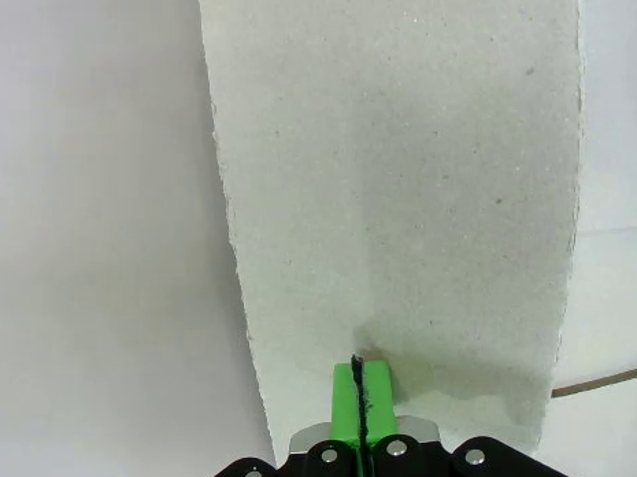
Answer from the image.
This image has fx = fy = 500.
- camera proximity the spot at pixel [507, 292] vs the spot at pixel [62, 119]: The spot at pixel [507, 292].
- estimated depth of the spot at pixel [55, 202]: 8.3 inches.
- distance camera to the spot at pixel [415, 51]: 4.3 inches.
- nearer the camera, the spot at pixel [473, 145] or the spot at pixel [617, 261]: The spot at pixel [473, 145].
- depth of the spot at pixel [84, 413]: 10.3 inches.
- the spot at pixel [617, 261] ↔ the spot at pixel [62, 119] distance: 10.7 inches.
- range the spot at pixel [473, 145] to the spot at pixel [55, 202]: 7.4 inches.
